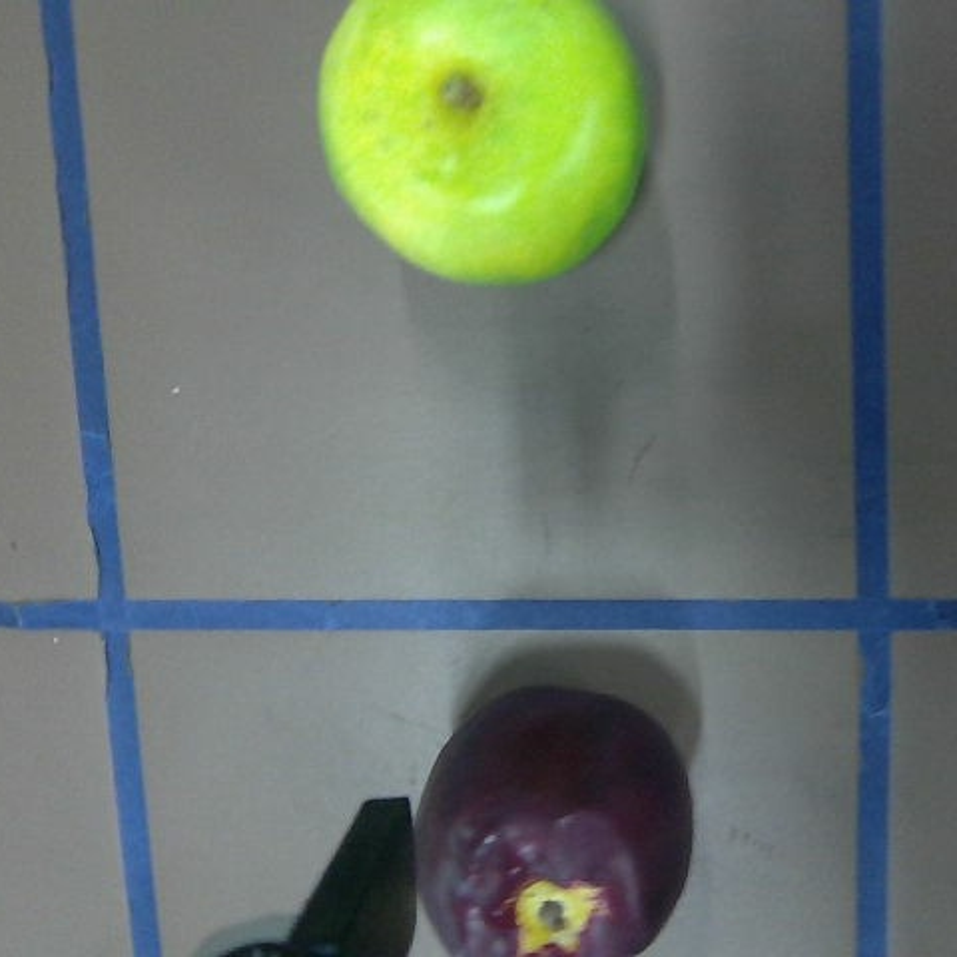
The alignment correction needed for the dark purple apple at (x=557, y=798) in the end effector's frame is 2.8 cm to the left and 2.8 cm down.
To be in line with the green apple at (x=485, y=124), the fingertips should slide 4.3 cm to the left.
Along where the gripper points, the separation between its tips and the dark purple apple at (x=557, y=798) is 6.5 cm.
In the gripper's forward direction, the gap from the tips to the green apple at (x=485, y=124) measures 6.8 cm.
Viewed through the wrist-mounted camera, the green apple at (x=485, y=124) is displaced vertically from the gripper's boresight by 13.3 cm up.
